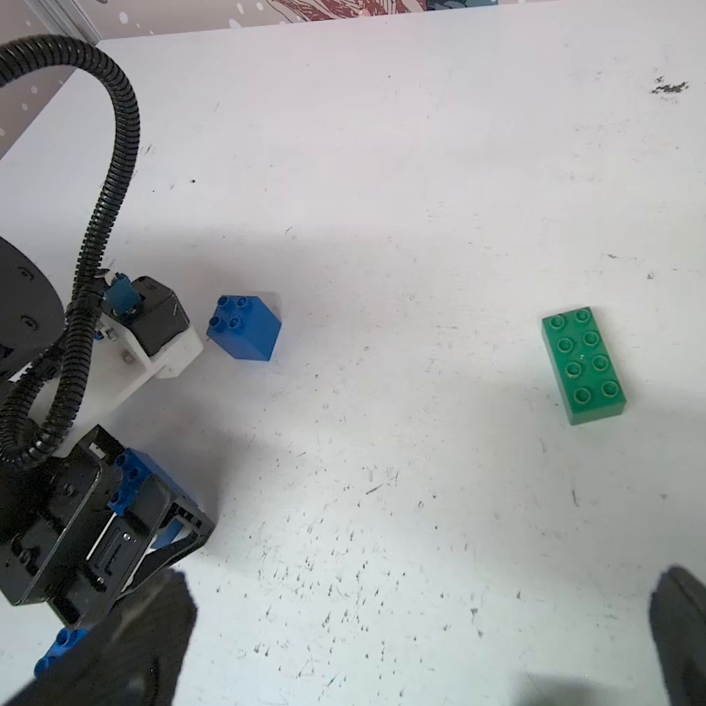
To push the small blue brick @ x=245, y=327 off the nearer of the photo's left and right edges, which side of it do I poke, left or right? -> Right.
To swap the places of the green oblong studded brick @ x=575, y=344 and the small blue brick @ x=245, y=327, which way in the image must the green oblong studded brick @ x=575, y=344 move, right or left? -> Left.
